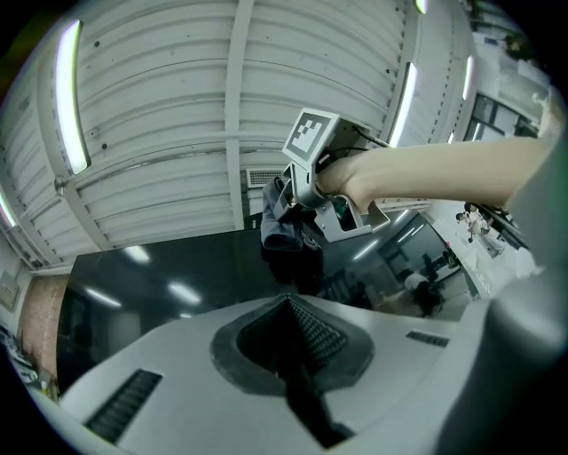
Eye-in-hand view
How much distance separates the camera from the spot at [224, 210]? Use centimetres. Number only.
148.3
Tell me the distance between the camera and the spot at [297, 210]. Use centimetres. Number only.
20.9
camera to the spot at [203, 268] distance pls
Use centimetres. Number only.
16.8
